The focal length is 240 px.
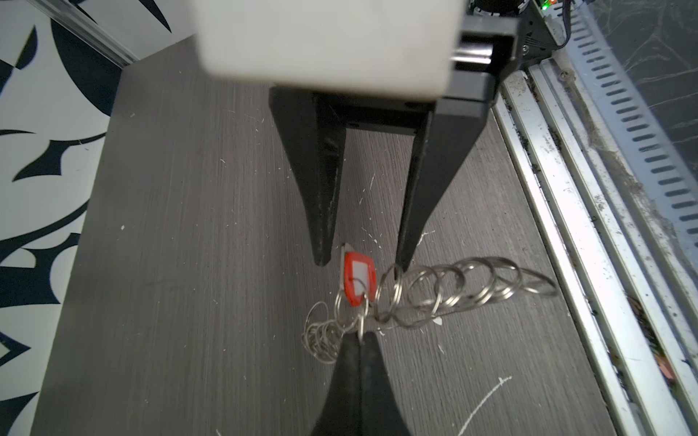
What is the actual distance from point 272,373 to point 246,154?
28.8 cm

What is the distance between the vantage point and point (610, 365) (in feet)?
0.669

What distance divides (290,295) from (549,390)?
26.6 centimetres

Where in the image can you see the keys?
[321, 338]

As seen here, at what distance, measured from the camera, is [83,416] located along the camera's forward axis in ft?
1.085

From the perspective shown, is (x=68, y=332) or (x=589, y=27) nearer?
(x=589, y=27)

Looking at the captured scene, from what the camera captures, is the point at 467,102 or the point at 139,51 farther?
the point at 139,51

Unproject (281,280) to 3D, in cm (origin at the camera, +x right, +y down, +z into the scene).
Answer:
(-9.5, 8.5, 30.6)

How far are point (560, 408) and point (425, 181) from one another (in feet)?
0.799

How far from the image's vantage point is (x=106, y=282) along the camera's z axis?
0.391 metres

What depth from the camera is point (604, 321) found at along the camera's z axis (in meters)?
0.212

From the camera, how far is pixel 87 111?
0.526 meters

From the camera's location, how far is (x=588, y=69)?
0.273m

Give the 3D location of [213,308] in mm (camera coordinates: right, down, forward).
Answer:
(-191, 124, 322)

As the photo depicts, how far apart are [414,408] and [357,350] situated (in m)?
0.208

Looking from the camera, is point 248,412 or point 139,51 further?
point 139,51

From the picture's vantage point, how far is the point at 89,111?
1.738 feet

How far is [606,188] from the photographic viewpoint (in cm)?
23.6
